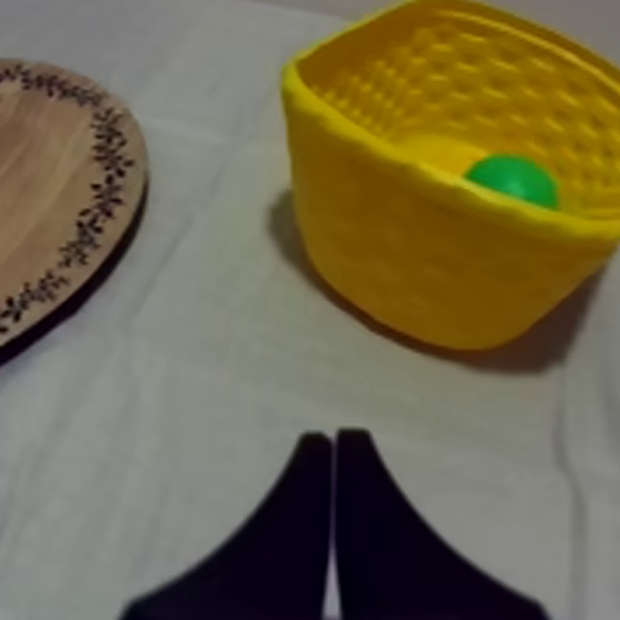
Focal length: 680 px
**width of the basket at (428,253), in centimetres? Reply in plain English.**
16.3 centimetres

